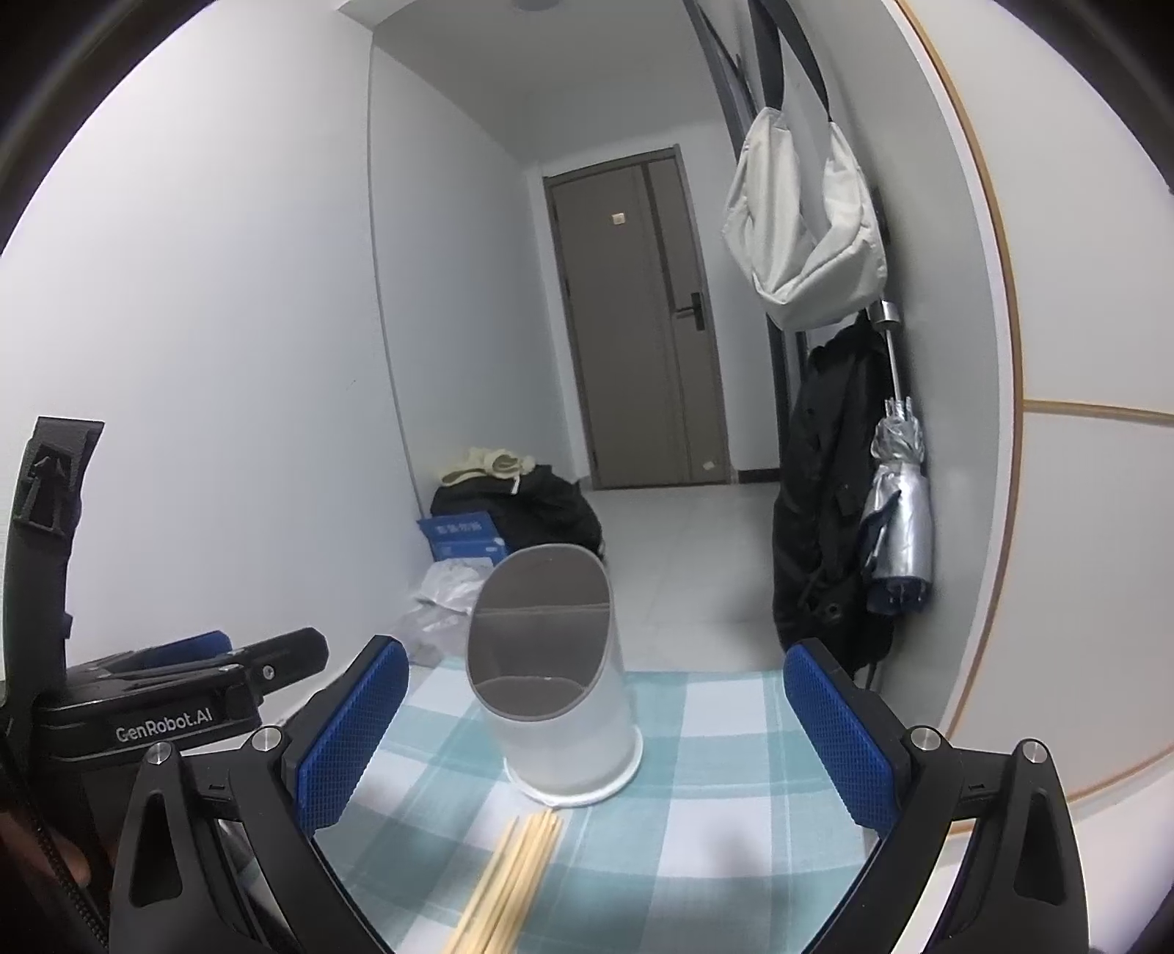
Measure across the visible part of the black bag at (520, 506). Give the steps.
Real size: about 54.5 cm
Edges: (432, 503), (592, 510)
Apparent size = sqrt((592 - 432)^2 + (510 - 503)^2) = 160 px
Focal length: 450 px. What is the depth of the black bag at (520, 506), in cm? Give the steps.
Distance from the camera = focal length * real size / apparent size = 450 * 54.5 / 160 = 153.3 cm
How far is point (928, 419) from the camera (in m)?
0.38
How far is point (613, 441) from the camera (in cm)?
273.2
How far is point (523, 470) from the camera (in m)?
1.51
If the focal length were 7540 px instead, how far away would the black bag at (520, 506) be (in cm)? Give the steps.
Distance from the camera = focal length * real size / apparent size = 7540 * 54.5 / 160 = 2568.3 cm
